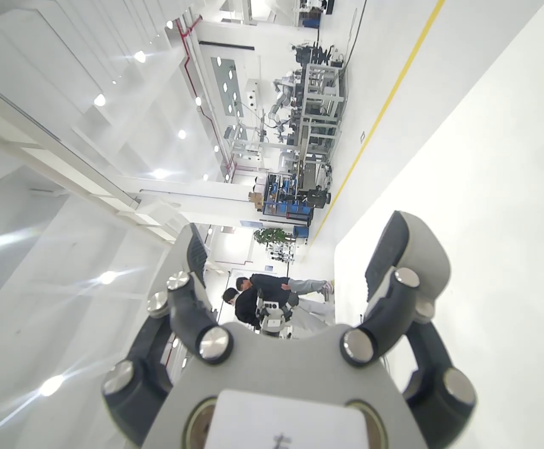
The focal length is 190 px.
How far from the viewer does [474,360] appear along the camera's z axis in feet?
0.728

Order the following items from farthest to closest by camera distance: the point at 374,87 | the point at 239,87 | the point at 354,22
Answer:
the point at 239,87, the point at 354,22, the point at 374,87

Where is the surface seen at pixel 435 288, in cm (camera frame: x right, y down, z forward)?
(5.8, 3.1, 7.5)

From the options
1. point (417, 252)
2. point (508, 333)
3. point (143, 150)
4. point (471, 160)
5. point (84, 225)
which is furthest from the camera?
point (143, 150)

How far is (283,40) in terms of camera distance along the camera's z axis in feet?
17.333

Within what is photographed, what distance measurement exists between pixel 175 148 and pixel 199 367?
255.02 inches

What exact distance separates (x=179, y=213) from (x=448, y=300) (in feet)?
20.806

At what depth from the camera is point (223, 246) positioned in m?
7.198

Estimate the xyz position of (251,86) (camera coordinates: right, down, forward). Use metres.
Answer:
(-1.085, -3.662, 5.569)

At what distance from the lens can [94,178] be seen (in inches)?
150.06

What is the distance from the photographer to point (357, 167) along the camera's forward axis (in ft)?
8.892

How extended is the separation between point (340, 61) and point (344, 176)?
2.602 metres

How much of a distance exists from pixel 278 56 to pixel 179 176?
14.738ft

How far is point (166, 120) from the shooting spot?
4824 millimetres

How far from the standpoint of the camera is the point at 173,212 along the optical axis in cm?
534.0

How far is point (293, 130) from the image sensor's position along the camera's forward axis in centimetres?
423.7

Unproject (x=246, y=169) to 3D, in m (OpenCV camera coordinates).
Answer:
(-1.440, -1.370, 6.455)

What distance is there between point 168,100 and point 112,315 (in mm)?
5225

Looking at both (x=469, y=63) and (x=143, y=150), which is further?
(x=143, y=150)

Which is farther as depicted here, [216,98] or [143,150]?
[216,98]

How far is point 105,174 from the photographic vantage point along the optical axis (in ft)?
13.303

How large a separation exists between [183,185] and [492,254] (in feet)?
20.634
